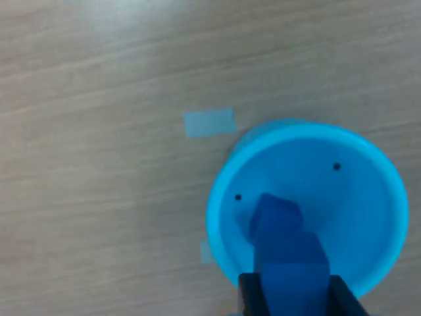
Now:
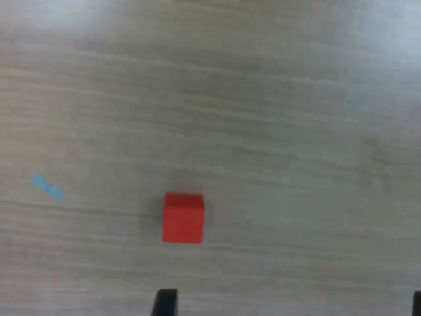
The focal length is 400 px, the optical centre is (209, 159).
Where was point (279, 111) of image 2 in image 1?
out of view
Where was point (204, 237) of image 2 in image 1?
out of view
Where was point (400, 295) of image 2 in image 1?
out of view
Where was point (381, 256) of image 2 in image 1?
out of view
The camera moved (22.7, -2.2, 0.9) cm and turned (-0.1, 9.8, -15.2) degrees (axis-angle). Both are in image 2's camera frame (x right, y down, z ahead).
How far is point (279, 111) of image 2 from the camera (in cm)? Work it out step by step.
In image 1: out of view, so can't triangulate
Depth ~ 26.5 cm
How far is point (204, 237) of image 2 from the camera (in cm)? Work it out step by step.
In image 1: out of view, so can't triangulate
Depth ~ 28.4 cm
